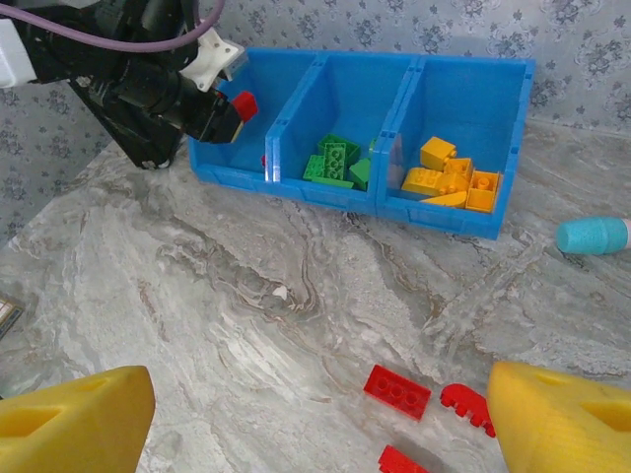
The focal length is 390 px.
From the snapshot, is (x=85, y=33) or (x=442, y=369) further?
(x=442, y=369)

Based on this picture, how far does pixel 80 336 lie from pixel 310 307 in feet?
1.10

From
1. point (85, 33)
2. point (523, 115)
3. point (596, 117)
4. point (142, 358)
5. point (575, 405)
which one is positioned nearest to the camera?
point (575, 405)

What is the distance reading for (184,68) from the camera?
18.43 inches

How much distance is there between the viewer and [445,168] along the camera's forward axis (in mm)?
540

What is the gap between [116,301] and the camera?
564mm

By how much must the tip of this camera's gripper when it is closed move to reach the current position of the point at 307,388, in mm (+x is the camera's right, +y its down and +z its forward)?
(-12, 139, 348)

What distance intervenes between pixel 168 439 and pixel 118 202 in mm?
423

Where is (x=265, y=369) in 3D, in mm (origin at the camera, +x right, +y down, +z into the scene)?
(-62, 160, 464)

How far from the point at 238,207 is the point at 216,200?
0.05 metres

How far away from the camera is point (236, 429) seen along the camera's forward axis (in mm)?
432

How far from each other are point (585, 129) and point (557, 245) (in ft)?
0.72

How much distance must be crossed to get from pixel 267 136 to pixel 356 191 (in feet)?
0.47

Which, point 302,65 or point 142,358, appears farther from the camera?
point 302,65

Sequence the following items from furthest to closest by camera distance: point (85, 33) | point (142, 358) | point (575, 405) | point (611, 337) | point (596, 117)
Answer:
1. point (596, 117)
2. point (142, 358)
3. point (611, 337)
4. point (85, 33)
5. point (575, 405)

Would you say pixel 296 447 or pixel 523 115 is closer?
pixel 296 447

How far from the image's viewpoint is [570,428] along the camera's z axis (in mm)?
64

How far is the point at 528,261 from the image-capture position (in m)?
0.47

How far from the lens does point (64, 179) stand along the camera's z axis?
79.1cm

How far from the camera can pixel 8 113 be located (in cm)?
67.4

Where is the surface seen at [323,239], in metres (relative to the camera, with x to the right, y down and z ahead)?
(0.010, 0.004, 0.550)

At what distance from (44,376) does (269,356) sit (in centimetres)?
31.9

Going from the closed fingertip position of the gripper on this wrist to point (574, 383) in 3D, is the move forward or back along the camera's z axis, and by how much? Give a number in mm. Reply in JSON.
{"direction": "back", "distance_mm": 17}

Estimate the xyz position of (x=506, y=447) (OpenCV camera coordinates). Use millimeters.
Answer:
(43, 48, 87)

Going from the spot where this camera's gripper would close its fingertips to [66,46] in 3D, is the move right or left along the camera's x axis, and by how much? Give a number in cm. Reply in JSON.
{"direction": "left", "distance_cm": 21.5}

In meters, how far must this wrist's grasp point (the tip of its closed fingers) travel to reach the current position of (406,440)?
0.36

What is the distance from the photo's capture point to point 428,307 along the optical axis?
46.5cm
